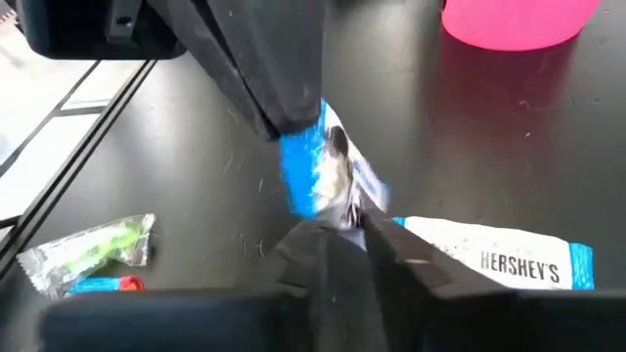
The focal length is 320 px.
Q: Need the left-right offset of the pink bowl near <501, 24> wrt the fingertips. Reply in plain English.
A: 13.4 centimeters right.
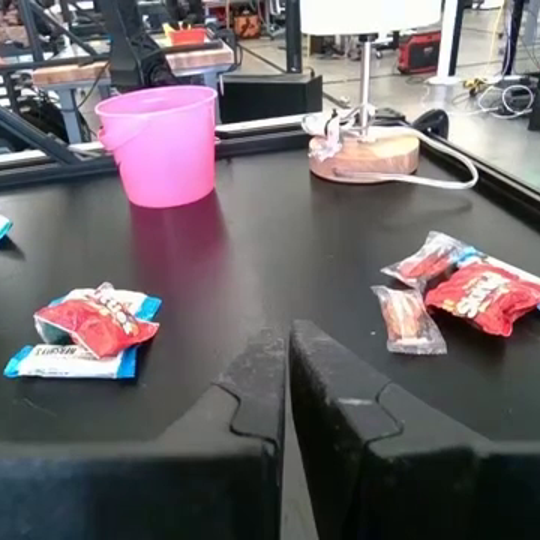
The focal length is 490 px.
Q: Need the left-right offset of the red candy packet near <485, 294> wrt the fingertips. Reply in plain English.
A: 17.0 centimeters right.
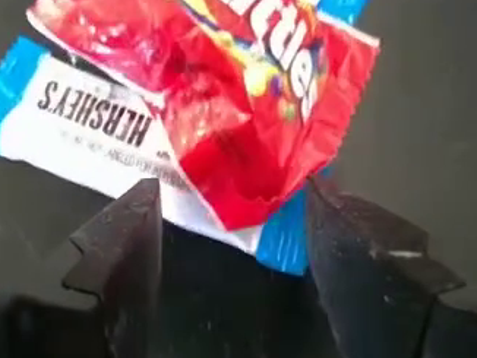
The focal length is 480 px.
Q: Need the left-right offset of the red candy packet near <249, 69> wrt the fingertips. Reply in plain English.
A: 0.3 centimeters right.
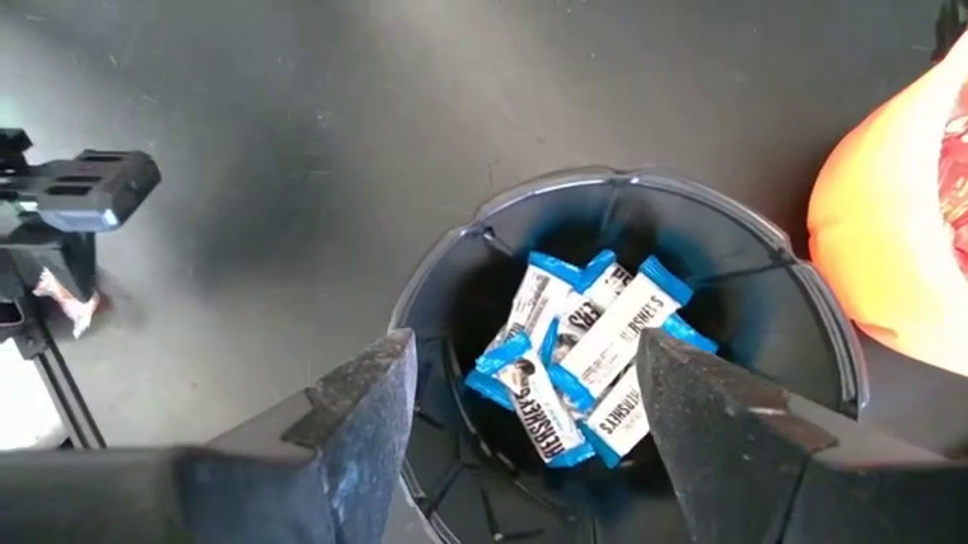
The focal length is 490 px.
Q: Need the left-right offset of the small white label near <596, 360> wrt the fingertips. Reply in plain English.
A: 5.5 centimeters right.
